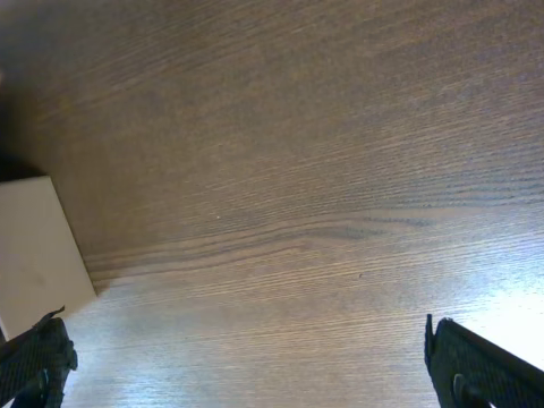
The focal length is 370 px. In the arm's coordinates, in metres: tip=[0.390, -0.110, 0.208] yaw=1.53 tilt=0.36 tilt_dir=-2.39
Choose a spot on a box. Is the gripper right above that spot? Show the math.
Box: pixel (11, 224)
Spot straight below the gripper: (321, 200)
Gap right in the image ≈ -0.256 m
Gap up in the image ≈ -0.025 m
Image right, in the arm's axes = (cos(yaw), sin(yaw)) = (cos(1.53), sin(1.53)) = (0.041, 0.999)
Image up, in the arm's axes = (-sin(yaw), cos(yaw)) = (-0.999, 0.041)
Move = gap right × image right + gap up × image up = -0.256 × (0.041, 0.999) + (-0.025) × (-0.999, 0.041) = (0.014, -0.257) m
New position = tip + move = (0.390, -0.110) + (0.014, -0.257) = (0.404, -0.367) m
Length of the move = √(0.014² + (-0.257)²) = 0.257 m
Lined up (within 0.02 m)? 0.257 ≥ 0.02, so no
